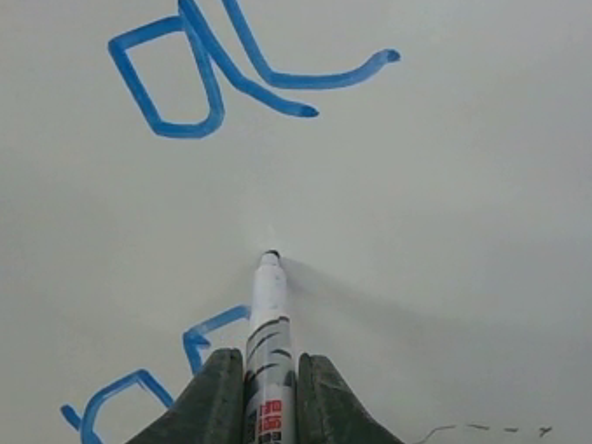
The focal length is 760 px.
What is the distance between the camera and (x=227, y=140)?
0.18 meters

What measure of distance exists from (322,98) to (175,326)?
6.7 centimetres

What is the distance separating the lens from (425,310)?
19.4 cm

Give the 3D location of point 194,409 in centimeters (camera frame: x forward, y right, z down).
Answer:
(10.8, -1.5, 2.7)

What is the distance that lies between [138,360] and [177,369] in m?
0.01

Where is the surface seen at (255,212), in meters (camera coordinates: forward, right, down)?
(0.182, -0.010, -0.002)

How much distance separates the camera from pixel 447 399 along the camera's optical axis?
203 millimetres

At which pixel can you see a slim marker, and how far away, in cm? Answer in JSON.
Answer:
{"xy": [266, 385], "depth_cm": 12.9}

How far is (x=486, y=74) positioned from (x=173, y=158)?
0.241 ft

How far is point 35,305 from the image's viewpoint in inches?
7.35

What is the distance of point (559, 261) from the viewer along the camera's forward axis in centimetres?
19.1

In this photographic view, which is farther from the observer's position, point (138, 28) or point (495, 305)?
point (495, 305)

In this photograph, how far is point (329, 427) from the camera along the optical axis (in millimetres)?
101

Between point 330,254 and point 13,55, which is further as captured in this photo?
point 330,254

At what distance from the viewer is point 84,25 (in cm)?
16.5

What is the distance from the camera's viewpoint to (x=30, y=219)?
179 millimetres

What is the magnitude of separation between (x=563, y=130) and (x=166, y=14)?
9.4 cm
